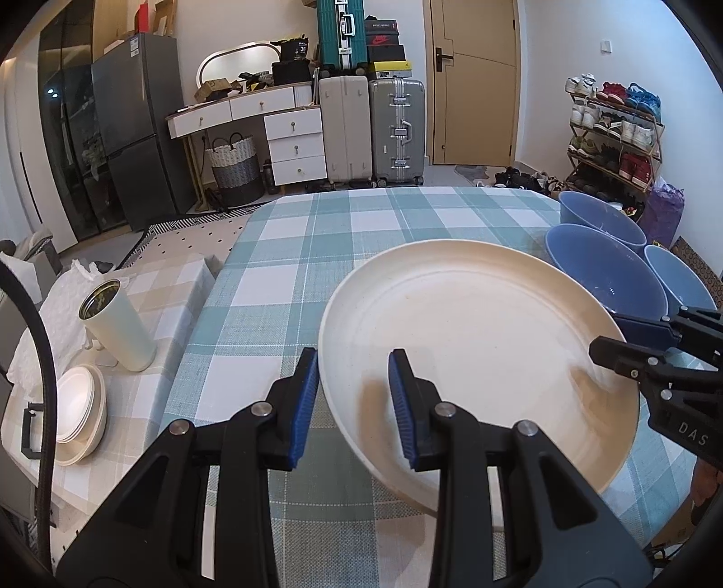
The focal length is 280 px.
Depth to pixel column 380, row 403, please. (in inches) 5
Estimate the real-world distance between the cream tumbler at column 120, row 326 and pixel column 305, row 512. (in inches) 15
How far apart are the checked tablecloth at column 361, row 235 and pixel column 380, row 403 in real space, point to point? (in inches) 14
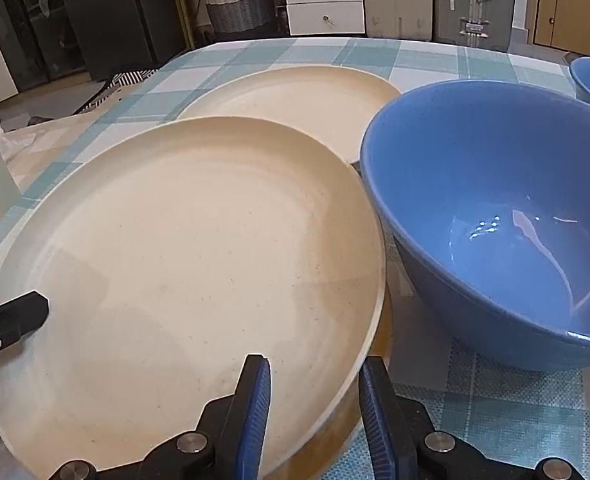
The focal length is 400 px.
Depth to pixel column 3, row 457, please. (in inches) 6
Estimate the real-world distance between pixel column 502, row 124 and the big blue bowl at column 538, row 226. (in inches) 3
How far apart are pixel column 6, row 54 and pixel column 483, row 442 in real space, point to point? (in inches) 151
